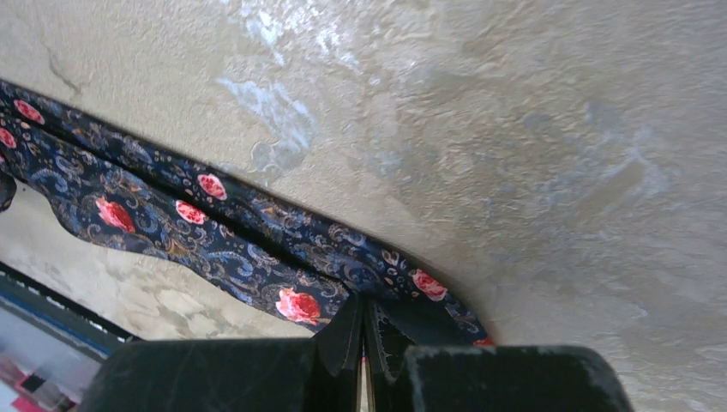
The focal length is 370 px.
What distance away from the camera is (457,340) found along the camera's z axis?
0.439 feet

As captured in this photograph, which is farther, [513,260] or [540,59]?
[513,260]

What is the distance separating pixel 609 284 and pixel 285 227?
0.104m

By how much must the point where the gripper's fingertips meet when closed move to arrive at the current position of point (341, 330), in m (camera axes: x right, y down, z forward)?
(-0.005, -0.004, -0.047)

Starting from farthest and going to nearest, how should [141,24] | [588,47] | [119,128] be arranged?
[119,128] → [141,24] → [588,47]

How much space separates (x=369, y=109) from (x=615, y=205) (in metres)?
0.065

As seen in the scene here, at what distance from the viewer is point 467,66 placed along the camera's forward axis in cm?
8.0

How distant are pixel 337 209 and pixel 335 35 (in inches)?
2.19

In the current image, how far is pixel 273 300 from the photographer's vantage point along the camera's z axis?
159mm

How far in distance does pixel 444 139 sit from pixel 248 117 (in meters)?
0.059

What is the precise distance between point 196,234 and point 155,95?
0.188ft

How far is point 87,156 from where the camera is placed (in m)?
0.148

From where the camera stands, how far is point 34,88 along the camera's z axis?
14.2cm

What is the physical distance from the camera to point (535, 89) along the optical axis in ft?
0.257

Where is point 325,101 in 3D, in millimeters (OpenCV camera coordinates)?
(-12, -29, 99)

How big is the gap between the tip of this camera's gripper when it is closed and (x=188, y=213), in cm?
7.8

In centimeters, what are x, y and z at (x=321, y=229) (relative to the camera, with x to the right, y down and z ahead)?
(-1.7, 0.7, 13.0)

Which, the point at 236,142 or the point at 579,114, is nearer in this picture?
the point at 579,114

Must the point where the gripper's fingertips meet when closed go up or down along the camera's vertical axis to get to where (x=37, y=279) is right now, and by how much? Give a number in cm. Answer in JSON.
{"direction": "down", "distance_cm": 2.3}

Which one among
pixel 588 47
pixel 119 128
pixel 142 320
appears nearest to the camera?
pixel 588 47

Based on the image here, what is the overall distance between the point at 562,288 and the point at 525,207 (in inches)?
1.29

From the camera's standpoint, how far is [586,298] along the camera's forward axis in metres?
0.111

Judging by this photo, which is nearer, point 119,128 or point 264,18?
point 264,18

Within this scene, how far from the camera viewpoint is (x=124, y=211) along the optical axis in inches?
6.37

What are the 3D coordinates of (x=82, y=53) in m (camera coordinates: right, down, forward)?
(-0.094, -0.051, 0.120)

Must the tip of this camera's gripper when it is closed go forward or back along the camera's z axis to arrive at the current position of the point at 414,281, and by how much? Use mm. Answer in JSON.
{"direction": "back", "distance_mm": 18}

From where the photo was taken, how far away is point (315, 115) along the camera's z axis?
0.103m
